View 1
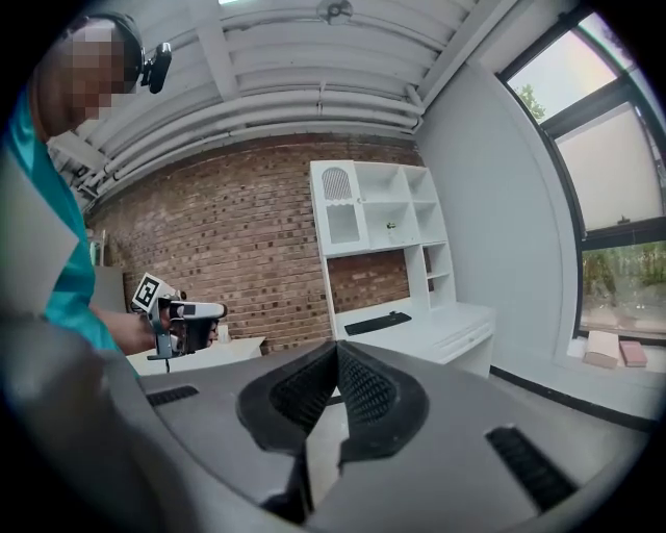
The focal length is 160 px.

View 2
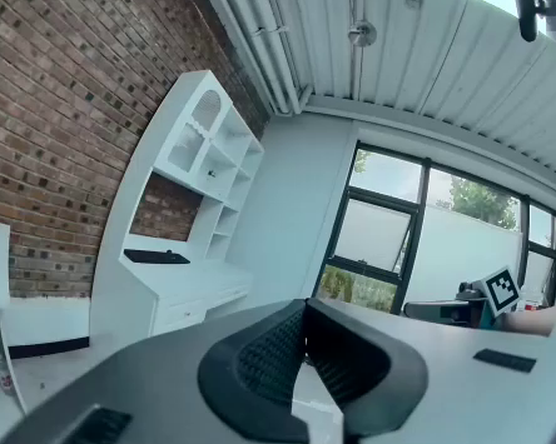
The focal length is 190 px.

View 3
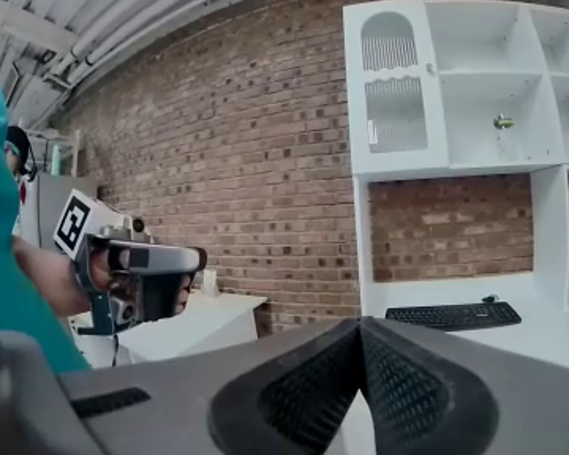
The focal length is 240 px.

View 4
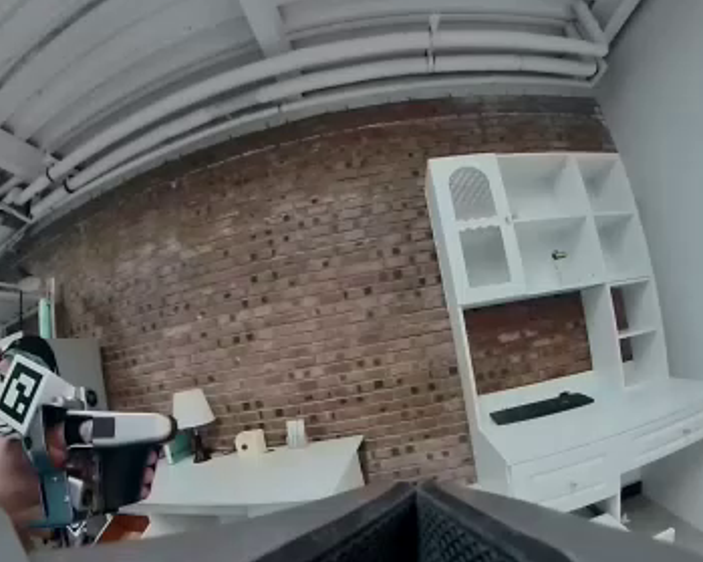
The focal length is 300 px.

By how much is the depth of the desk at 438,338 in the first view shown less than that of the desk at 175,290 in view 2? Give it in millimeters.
168 millimetres
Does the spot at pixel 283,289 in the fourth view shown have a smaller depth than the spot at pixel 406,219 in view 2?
yes
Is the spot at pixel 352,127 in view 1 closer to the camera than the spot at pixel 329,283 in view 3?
no
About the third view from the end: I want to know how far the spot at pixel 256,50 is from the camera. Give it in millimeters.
1335 millimetres
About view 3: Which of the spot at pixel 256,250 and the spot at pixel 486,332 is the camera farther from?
the spot at pixel 256,250
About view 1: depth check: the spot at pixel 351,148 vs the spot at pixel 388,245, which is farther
the spot at pixel 351,148
